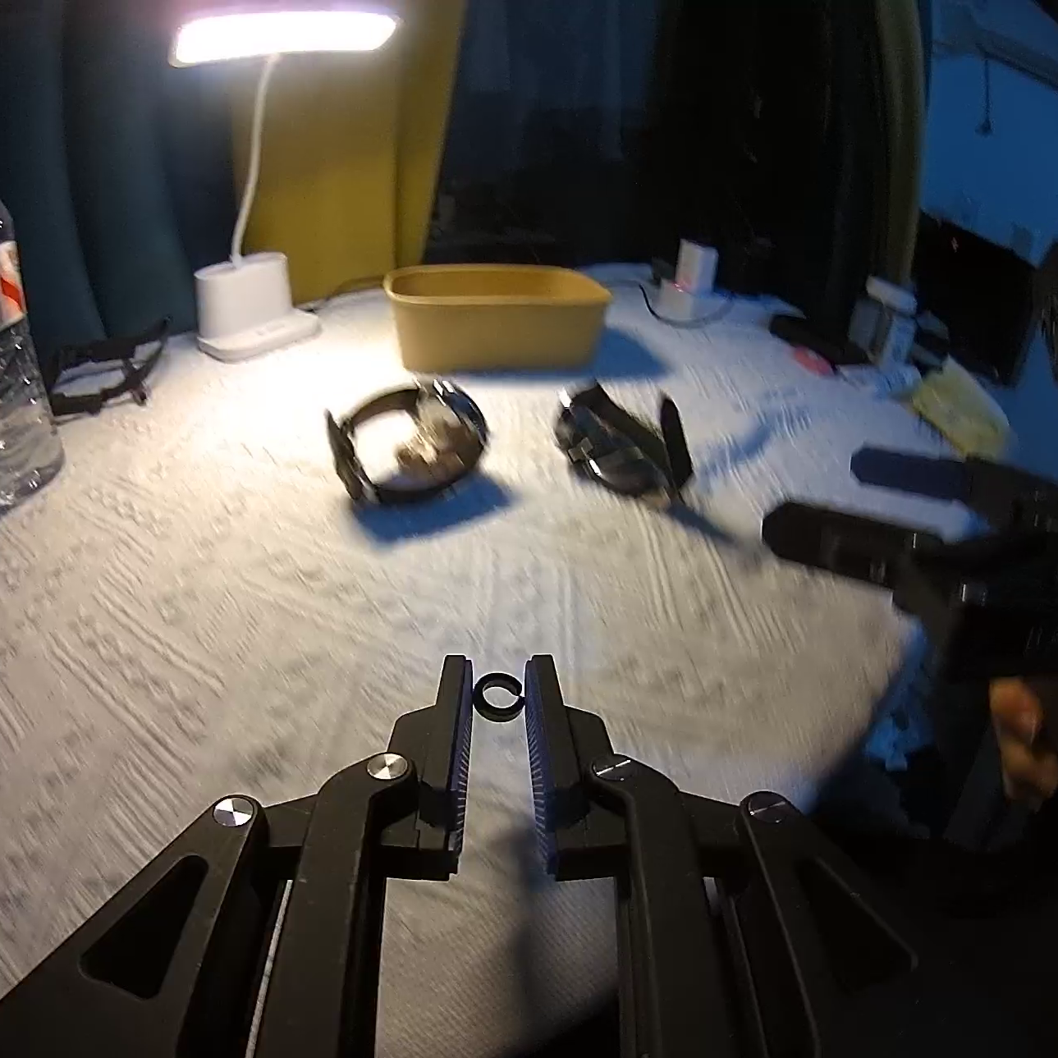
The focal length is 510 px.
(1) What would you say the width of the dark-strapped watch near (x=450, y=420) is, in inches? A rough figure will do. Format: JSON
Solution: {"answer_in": 3}
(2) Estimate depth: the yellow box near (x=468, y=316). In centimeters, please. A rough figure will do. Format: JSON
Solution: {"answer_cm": 30}
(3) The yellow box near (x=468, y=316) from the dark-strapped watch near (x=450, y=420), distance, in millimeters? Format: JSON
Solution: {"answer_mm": 110}
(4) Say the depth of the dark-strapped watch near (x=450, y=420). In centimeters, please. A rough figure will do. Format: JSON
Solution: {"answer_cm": 24}
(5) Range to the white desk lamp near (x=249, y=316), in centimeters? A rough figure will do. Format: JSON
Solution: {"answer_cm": 38}
